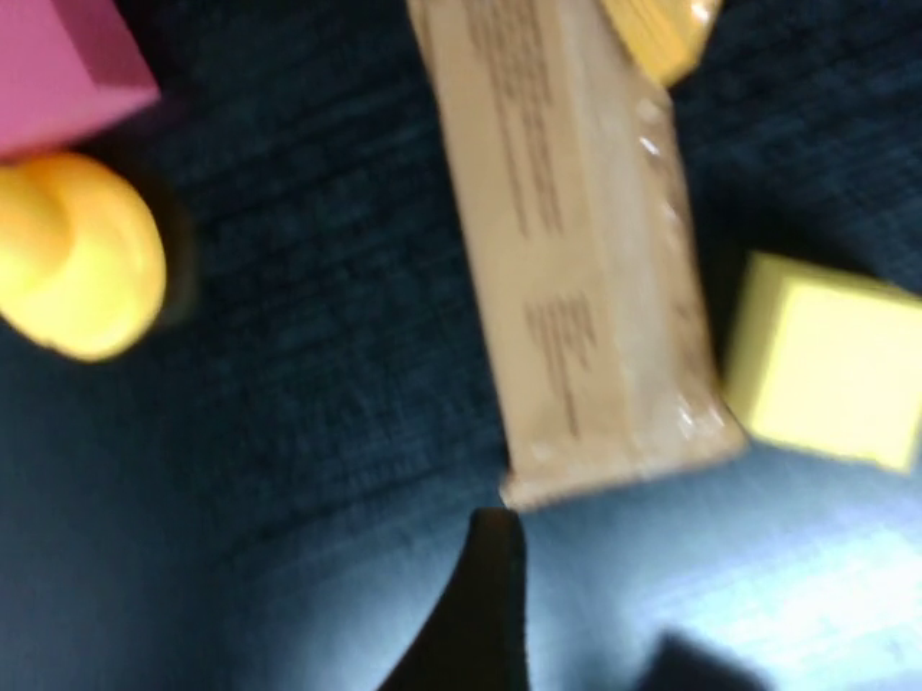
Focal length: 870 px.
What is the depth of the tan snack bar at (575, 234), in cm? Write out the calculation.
Real size ≈ 5.2 cm
Edges: (468, 255), (689, 212)
Size in the image = √((689 − 468)² + (255 − 212)²) = 225 px
Distance = focal length × real size / size in the image = 870 × 5.2 / 225 = 20.1 cm
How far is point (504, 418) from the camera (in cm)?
22.1
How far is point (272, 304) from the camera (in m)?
0.227
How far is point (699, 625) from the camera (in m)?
0.234
